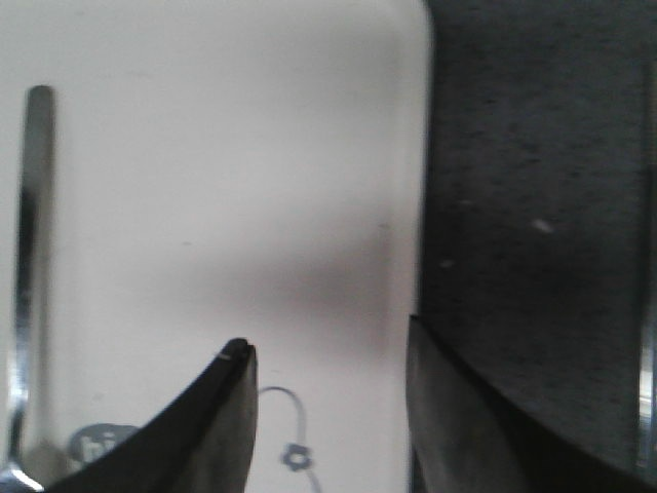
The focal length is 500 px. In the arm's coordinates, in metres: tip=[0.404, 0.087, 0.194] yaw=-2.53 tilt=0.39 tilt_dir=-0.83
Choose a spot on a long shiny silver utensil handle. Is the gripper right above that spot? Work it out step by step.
Long shiny silver utensil handle: at (37, 144)
Going straight down, the gripper lands at: (347, 324)
Gap right in the image ≈ -0.112 m
Gap up in the image ≈ 0.070 m
Image right, in the arm's axes = (cos(yaw), sin(yaw)) = (cos(-2.53), sin(-2.53)) = (-0.819, -0.574)
Image up, in the arm's axes = (-sin(yaw), cos(yaw)) = (0.574, -0.819)
Move = gap right × image right + gap up × image up = -0.112 × (-0.819, -0.574) + 0.070 × (0.574, -0.819) = (0.132, 0.007) m
Target = tip + move = (0.404, 0.087) + (0.132, 0.007) = (0.536, 0.094) m
Distance to move = √(0.132² + 0.007²) = 0.132 m
Lined up (within 0.02 m)? 0.132 ≥ 0.02, so no
